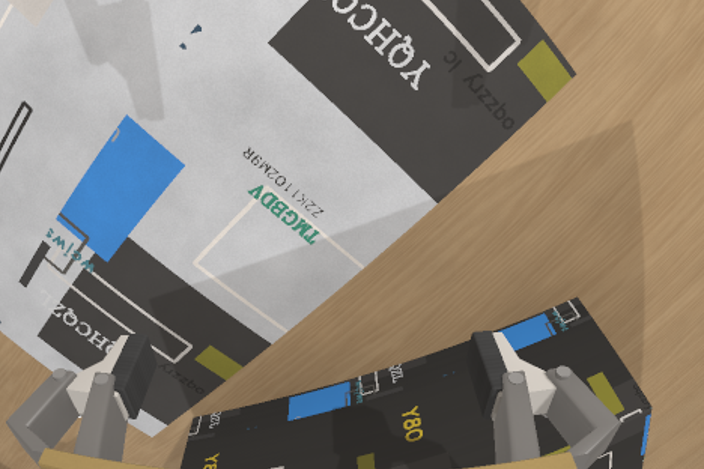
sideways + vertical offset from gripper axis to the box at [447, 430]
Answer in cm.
5.5 centimetres right, 5.7 centimetres down.
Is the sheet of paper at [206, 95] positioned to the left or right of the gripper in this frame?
Left.
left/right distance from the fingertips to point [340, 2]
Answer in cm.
1.1 centimetres right.
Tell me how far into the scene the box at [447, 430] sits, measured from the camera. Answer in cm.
About 17.6 centimetres.
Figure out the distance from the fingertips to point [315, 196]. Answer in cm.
About 6.6 centimetres.
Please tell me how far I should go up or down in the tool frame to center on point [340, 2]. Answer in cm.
10.1 centimetres up.
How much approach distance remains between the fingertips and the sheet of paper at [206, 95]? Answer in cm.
About 6.0 centimetres.
